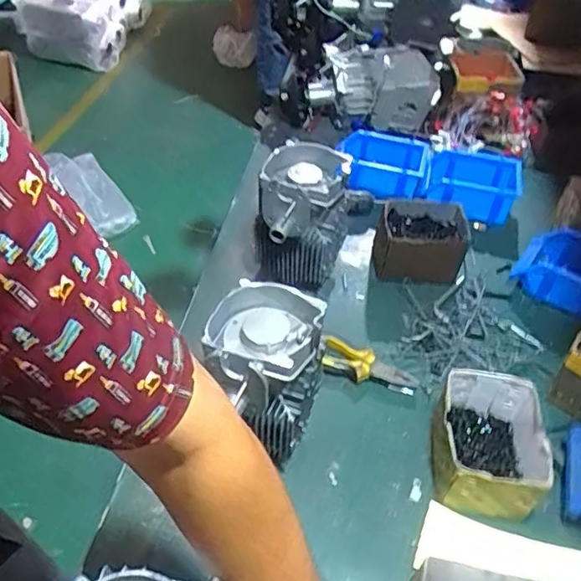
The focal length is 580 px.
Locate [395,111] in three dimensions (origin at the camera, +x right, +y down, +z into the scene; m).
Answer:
(0.216, -0.368, 1.184)

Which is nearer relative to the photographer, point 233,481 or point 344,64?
point 233,481

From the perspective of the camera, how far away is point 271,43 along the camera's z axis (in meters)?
1.819

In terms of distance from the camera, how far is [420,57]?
114.8 cm

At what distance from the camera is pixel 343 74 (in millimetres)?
1132

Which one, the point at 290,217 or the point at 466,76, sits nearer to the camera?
the point at 290,217

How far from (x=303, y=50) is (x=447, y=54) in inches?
12.15

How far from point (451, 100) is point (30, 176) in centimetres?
116.1

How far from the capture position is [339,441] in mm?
755

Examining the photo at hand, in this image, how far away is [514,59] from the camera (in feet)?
4.085

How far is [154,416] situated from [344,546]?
430 millimetres

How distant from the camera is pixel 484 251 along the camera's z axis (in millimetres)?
1046

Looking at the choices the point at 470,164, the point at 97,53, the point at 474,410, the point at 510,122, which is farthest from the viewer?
the point at 97,53

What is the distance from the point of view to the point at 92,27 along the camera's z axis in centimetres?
242.1

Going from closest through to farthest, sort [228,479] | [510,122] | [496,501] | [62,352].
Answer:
[62,352]
[228,479]
[496,501]
[510,122]

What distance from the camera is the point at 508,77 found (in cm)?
117.3

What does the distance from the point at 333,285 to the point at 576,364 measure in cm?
37.2

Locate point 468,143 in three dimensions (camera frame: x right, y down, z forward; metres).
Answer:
(0.371, -0.306, 1.200)

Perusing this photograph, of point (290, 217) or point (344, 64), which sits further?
point (344, 64)

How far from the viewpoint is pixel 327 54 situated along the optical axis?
119.9cm

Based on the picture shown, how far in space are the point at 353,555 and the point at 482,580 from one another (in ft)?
0.488

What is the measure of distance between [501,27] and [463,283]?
0.697 m

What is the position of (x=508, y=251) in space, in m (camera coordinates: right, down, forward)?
(0.402, -0.072, 1.062)
